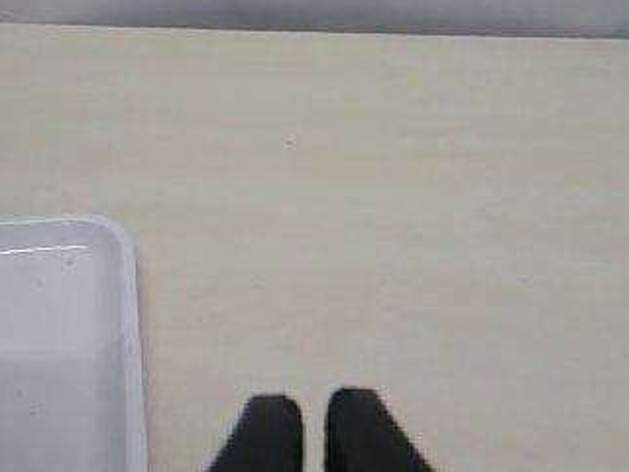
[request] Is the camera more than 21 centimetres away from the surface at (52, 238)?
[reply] Yes.
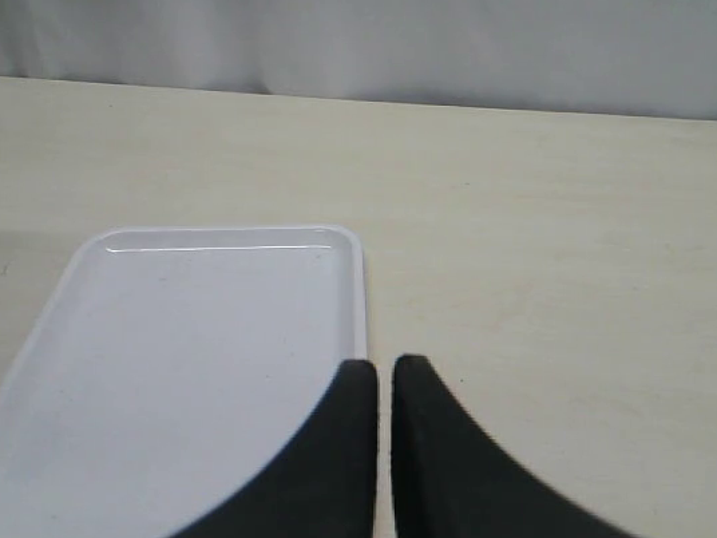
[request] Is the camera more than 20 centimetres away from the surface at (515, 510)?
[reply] No.
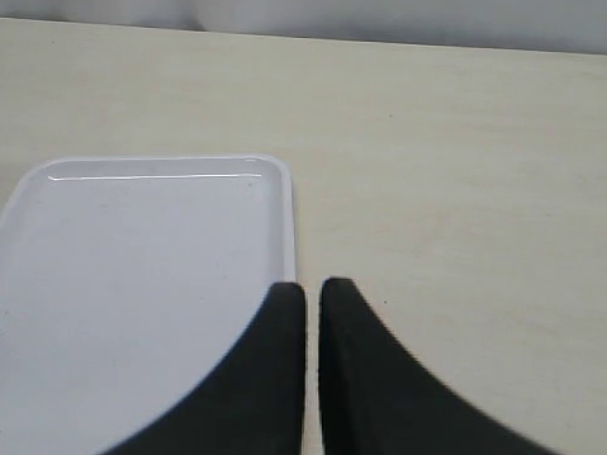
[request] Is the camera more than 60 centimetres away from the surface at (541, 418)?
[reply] No.
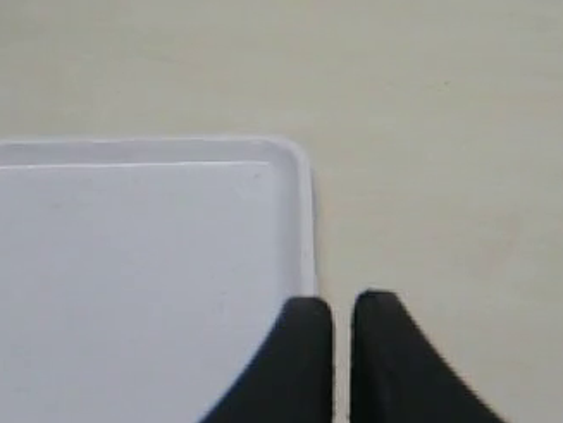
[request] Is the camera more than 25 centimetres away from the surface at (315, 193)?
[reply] Yes.
